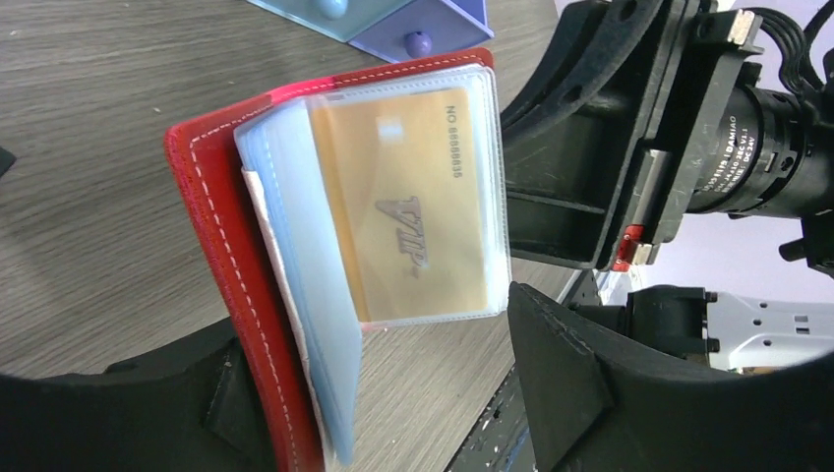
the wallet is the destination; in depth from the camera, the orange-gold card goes closer
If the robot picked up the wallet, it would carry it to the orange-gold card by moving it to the right in the frame.
